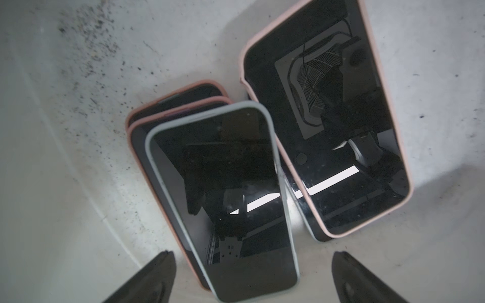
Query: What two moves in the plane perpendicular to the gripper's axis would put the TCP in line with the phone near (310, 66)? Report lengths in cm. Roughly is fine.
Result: right 4cm / up 9cm
